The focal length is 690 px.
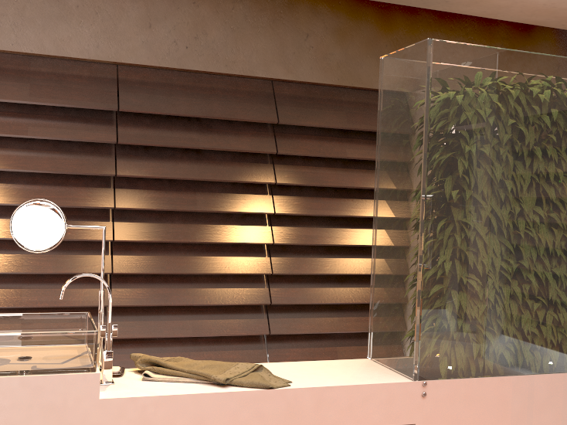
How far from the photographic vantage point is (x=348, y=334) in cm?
458

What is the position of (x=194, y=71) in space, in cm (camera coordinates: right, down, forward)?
(-55, -87, 422)

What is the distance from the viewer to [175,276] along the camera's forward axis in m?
4.18

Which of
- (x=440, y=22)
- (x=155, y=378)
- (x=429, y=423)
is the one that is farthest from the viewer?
(x=440, y=22)

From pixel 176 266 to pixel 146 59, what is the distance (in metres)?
1.25

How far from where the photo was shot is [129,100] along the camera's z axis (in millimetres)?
3993

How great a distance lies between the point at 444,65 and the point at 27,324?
5.53 feet

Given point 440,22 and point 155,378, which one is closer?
point 155,378

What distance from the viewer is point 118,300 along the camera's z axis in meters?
3.99

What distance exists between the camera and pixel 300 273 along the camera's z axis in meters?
4.36

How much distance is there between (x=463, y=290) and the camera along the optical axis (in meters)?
2.47

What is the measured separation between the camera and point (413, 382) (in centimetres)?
241

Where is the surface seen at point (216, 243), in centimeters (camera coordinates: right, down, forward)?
(-42, 19, 426)

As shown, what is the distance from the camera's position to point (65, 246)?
3.94m

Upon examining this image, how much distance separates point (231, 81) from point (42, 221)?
2234 mm

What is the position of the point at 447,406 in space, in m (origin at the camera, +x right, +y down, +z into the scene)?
(0.59, 0.69, 2.46)

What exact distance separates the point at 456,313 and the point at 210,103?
227cm

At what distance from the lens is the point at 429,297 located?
2.42 metres

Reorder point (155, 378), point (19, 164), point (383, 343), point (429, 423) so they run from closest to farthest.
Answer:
point (155, 378) → point (429, 423) → point (383, 343) → point (19, 164)

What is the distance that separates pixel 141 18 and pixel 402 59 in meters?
2.06

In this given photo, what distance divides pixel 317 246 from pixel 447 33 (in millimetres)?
1747

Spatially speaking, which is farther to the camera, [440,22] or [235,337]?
[440,22]

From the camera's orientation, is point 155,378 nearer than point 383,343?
Yes
